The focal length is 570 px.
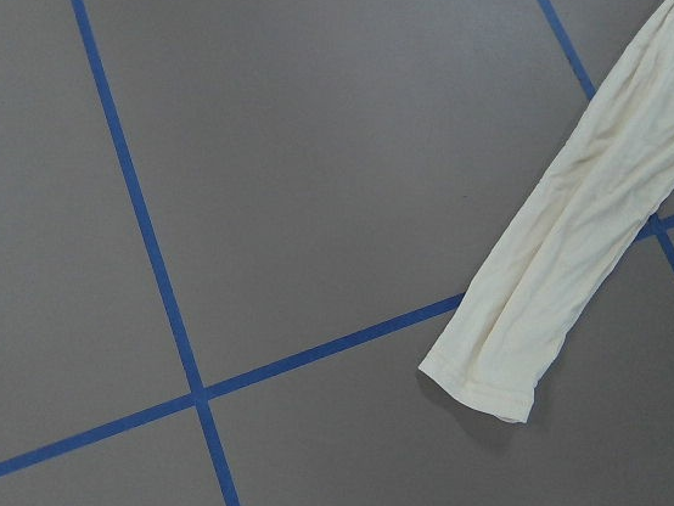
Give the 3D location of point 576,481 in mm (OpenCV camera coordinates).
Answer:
(181, 173, 434)

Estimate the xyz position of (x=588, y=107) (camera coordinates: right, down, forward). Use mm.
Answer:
(217, -126, 498)

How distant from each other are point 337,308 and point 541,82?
0.271 m

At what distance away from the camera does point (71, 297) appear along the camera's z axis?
444mm

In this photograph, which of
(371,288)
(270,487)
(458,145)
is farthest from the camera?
(458,145)

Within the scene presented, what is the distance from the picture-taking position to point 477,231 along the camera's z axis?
1.554 ft

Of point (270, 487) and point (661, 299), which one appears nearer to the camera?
point (270, 487)

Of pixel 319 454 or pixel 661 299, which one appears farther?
pixel 661 299

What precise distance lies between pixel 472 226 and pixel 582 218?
0.087 meters

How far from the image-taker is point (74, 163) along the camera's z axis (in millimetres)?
469

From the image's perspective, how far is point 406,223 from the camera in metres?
0.472

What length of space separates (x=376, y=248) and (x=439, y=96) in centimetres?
14.9

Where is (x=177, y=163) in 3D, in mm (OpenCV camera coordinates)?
(-135, -75, 474)

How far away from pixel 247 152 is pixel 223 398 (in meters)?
0.203

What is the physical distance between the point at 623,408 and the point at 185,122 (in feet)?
1.394

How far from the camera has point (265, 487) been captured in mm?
421

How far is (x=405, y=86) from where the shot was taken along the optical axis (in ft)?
1.639

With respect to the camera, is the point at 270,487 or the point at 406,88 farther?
the point at 406,88

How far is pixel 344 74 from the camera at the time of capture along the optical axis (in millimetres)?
500

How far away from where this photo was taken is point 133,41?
1.629ft

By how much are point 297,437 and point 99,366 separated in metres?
0.163

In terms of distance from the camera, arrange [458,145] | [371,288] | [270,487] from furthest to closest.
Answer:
[458,145] > [371,288] > [270,487]

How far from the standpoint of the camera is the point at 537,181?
0.486 meters
